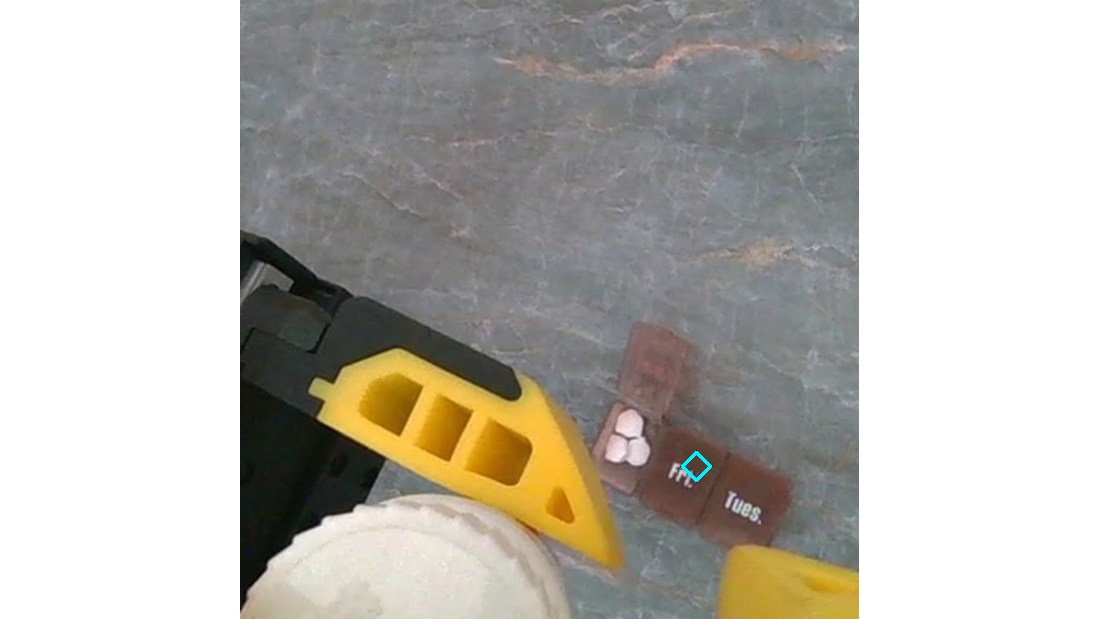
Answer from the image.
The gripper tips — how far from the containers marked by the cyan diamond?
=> ~0.24 m
